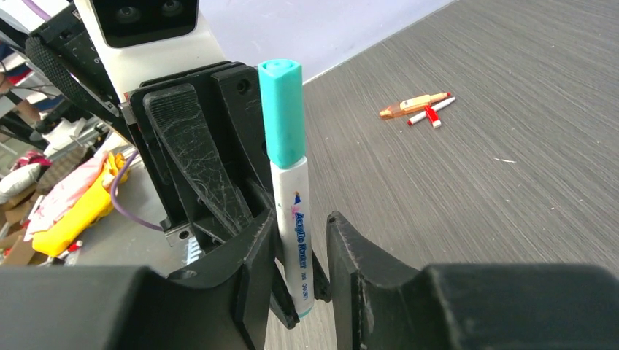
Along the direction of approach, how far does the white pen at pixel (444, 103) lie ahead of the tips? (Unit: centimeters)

32.9 centimeters

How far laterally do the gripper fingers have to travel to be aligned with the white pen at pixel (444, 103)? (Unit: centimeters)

right 22.4 centimeters

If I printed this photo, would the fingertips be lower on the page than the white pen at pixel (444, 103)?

yes

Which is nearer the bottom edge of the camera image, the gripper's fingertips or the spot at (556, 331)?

the spot at (556, 331)

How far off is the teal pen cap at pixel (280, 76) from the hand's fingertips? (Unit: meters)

0.082 meters

